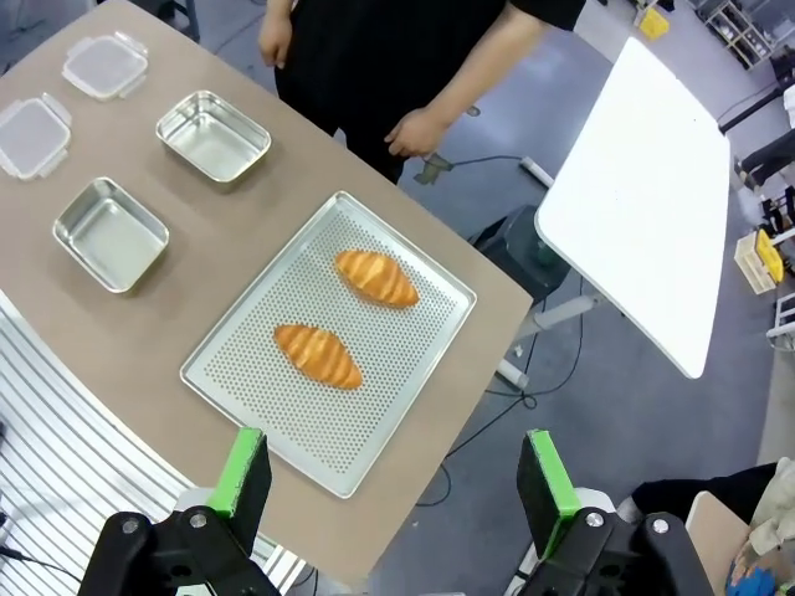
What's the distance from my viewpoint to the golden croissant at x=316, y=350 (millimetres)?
625 mm
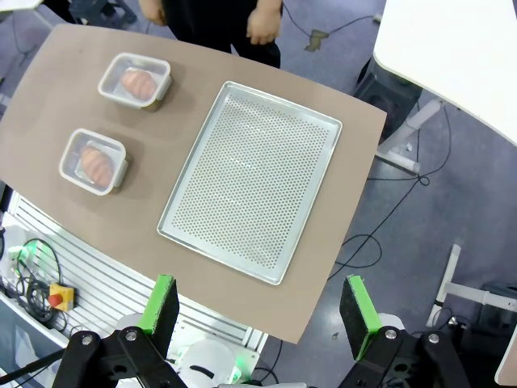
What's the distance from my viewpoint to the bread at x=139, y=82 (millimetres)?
713 mm
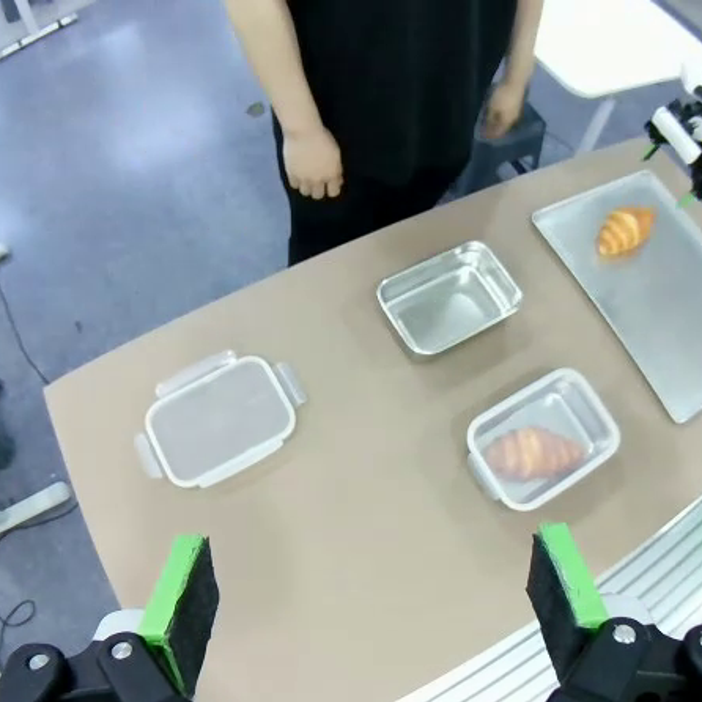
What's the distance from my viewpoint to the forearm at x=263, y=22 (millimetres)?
568 mm
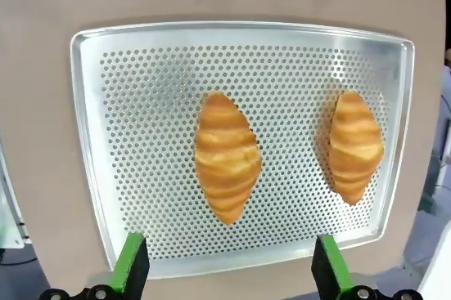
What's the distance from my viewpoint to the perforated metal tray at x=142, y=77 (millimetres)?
285 mm
